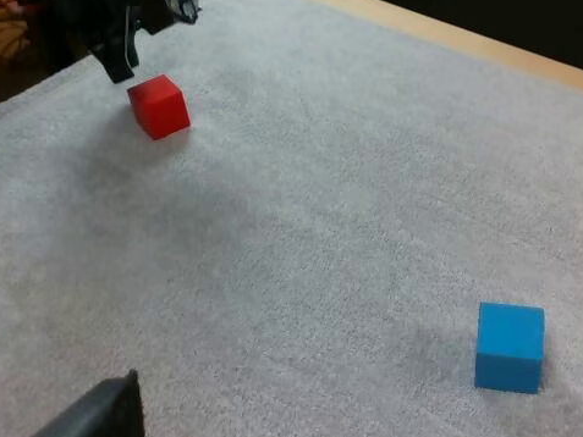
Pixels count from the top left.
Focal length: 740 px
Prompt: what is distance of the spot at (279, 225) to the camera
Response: 60.8 cm

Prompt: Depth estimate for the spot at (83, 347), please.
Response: 54.3 cm

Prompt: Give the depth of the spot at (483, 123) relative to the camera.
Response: 67.2 cm

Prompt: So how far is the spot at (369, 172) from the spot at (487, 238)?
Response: 12.3 cm

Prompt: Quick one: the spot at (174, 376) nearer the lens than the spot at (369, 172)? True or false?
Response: True

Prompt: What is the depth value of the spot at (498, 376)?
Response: 46.6 cm

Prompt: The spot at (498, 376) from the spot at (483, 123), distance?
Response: 28.1 cm

